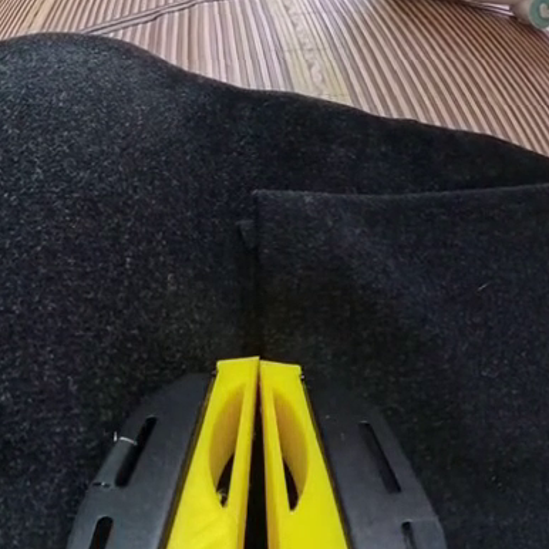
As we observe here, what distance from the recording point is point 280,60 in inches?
13.95

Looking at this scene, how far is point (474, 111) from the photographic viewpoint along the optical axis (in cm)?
32.2

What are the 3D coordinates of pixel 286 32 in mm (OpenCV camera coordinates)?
(13, -248, 382)

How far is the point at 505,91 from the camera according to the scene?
341 mm

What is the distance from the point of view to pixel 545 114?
32.9cm

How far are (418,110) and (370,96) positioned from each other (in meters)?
0.041

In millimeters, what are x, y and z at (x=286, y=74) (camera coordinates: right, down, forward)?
(11, -177, 342)

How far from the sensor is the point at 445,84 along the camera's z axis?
1.114 feet

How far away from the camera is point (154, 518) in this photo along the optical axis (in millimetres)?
66

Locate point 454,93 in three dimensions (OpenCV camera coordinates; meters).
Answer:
(0.156, -0.170, 0.333)

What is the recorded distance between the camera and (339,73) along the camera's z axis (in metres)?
0.342

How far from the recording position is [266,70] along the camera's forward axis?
34.7 centimetres

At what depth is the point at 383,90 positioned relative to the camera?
1.084ft

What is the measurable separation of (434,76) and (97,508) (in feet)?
1.334
